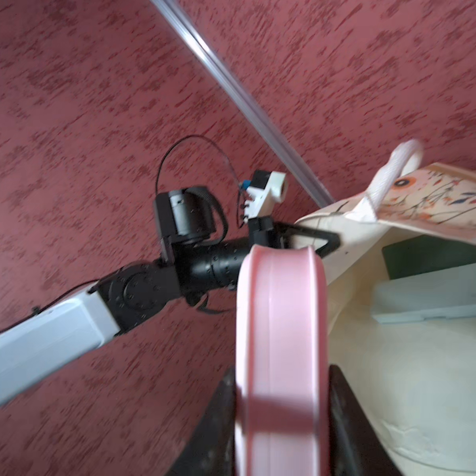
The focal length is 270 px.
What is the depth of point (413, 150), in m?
0.25
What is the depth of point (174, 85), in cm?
68.0
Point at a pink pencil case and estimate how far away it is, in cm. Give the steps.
Location: (280, 330)
Edges: (235, 361), (327, 361)
Size in pixels = 327 - 235 = 92 px
Actual size ≈ 2.7 cm
Distance from the camera = focal length × actual size / size in pixels = 270 × 2.7 / 92 = 7.9 cm
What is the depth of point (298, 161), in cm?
82.8
